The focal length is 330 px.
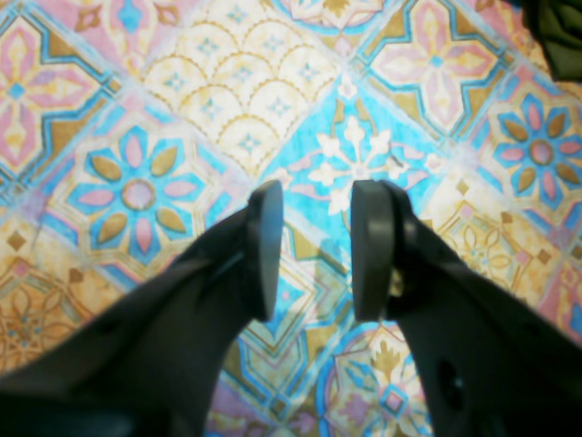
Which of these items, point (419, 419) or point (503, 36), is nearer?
point (419, 419)

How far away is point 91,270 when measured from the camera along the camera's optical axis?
0.606ft

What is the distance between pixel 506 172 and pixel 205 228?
18.7cm

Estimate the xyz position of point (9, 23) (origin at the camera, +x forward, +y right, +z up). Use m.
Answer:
(0.206, -0.161, 0.112)

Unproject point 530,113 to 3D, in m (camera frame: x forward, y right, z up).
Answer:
(0.202, 0.159, 0.070)

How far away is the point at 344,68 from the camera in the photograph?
0.668 feet

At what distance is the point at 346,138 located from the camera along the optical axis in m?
0.197

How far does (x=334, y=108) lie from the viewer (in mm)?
200

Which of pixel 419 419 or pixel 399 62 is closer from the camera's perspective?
pixel 419 419

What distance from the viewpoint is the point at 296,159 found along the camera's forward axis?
19.5 cm

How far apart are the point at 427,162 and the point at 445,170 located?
0.041 feet

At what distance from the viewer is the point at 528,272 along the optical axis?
0.608 ft

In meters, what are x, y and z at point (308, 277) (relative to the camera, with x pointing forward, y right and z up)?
(0.184, 0.010, -0.033)

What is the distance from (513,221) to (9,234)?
0.933 feet

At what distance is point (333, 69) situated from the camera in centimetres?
20.3

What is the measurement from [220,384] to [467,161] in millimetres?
192

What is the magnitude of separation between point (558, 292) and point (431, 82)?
153 millimetres

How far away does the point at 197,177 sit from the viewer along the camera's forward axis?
193 millimetres

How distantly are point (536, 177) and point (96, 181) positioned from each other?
26.3cm

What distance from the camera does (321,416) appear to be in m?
0.173
